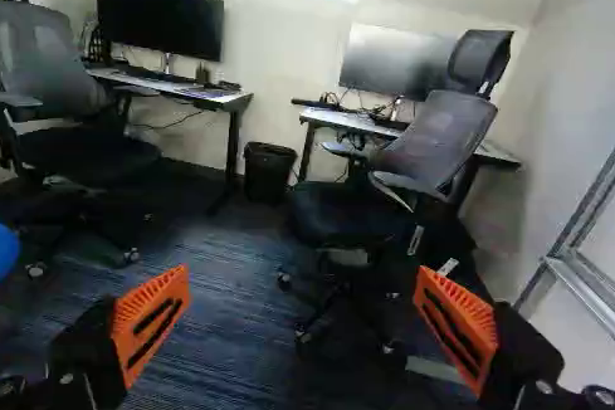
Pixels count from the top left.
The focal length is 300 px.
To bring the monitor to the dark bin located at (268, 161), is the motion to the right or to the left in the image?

right

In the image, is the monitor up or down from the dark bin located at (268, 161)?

up

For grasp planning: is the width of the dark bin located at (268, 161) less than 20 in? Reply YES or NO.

YES

